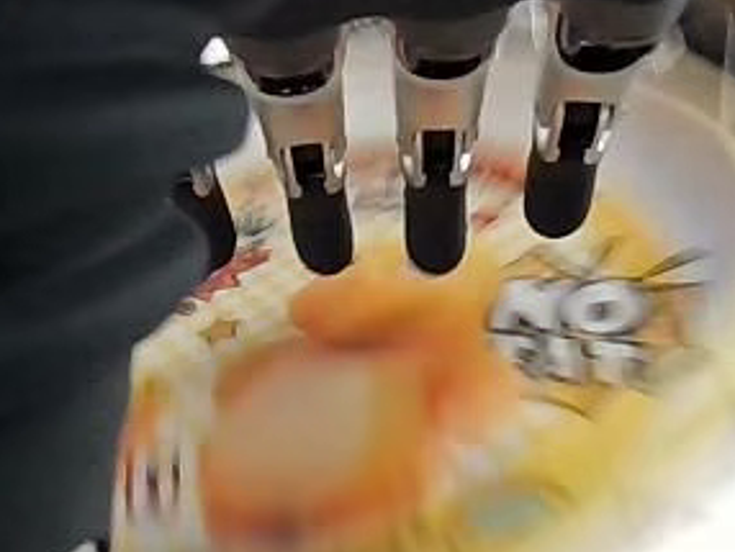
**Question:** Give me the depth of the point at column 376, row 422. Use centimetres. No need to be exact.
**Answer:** 18

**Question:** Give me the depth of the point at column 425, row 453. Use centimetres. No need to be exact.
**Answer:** 18

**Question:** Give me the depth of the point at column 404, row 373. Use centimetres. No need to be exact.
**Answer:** 19

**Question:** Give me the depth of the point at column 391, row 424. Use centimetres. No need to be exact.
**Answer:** 19

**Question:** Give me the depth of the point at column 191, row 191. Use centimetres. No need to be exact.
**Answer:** 14

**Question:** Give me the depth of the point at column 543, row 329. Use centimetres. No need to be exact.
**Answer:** 19

